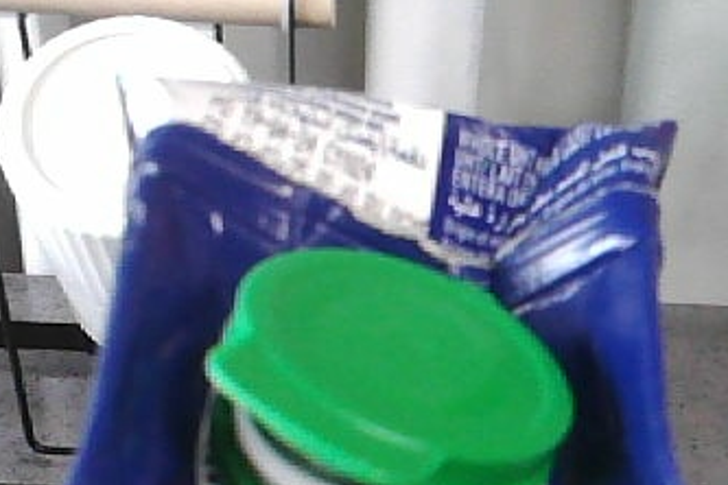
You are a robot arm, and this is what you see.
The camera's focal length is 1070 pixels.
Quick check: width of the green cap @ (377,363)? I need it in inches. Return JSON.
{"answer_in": 1.0}
